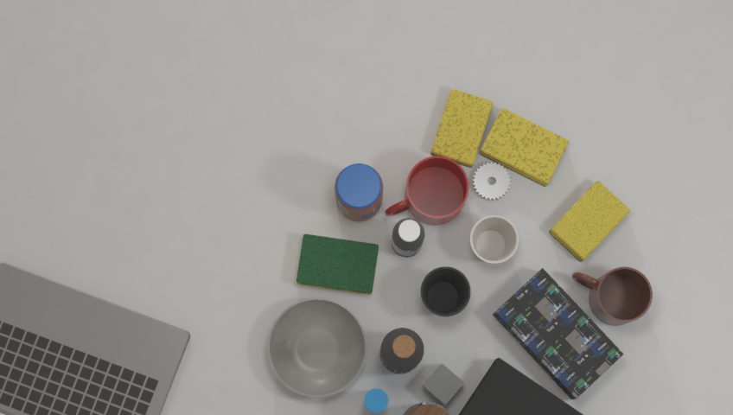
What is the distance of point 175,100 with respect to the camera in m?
2.424

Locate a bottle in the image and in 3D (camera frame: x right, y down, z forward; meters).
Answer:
[407, 237], at (0.057, 0.041, 2.251)

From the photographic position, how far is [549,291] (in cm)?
233.0

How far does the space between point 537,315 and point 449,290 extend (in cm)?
14.1

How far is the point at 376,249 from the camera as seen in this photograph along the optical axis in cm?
236.3

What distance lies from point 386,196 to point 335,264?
133 millimetres

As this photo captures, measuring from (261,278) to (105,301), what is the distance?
230mm

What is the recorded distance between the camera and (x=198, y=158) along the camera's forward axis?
241.3cm

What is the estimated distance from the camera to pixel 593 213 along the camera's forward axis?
2.365 metres

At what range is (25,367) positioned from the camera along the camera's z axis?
2.360m

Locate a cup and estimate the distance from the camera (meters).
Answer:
[494, 239], 2.394 meters

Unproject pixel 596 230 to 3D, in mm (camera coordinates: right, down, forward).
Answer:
(336, 33, 2362)

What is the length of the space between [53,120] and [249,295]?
395 mm

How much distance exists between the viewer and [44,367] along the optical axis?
2359mm

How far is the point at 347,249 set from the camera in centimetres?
236.3

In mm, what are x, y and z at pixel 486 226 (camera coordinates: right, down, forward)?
(175, 28, 2372)
